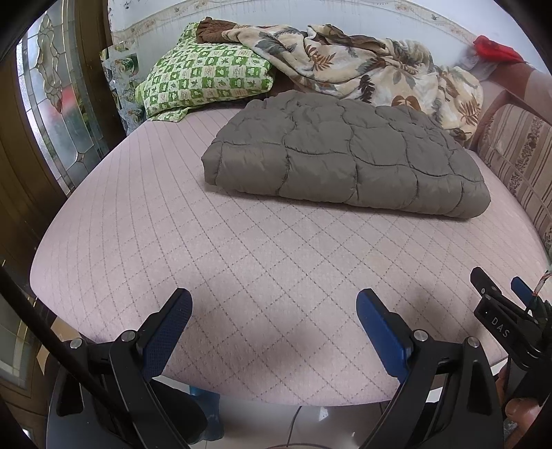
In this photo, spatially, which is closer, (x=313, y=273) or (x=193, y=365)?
(x=193, y=365)

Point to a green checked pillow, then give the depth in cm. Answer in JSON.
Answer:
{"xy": [207, 83], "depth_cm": 52.3}

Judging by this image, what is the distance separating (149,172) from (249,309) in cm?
39.8

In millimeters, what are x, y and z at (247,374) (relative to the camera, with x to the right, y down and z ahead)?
(-27, 146, 178)

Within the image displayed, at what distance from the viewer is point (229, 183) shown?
1.026ft

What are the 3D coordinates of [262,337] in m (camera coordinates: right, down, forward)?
(-0.013, 0.110, 0.200)

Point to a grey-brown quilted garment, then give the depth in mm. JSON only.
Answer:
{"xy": [345, 155], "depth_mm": 272}

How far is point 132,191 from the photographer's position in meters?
0.373

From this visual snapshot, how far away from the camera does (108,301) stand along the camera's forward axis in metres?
0.217

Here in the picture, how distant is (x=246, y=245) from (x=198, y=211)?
4.24 inches

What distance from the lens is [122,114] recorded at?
0.731m

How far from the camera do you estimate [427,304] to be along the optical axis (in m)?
0.204

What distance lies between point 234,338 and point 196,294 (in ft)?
0.229

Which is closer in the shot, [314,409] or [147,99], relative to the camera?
[314,409]

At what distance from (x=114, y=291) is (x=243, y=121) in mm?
348

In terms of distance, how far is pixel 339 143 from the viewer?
0.281 meters

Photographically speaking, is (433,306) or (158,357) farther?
(433,306)

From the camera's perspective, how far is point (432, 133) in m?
0.320

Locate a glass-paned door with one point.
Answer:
(58,103)

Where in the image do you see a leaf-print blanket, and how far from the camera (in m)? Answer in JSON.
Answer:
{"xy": [362, 69], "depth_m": 0.497}

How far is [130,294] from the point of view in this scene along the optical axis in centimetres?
22.6

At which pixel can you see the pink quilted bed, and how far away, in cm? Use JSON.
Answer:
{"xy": [241, 249], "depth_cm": 27.3}
